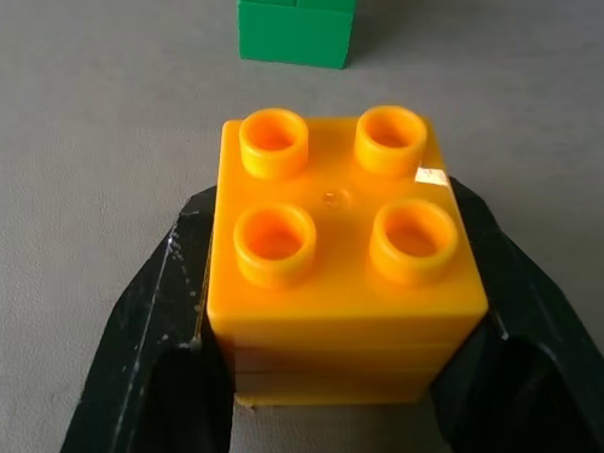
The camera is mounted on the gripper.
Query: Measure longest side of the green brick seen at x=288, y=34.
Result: Roughly 31 millimeters.
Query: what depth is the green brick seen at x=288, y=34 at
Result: Roughly 136 millimeters.
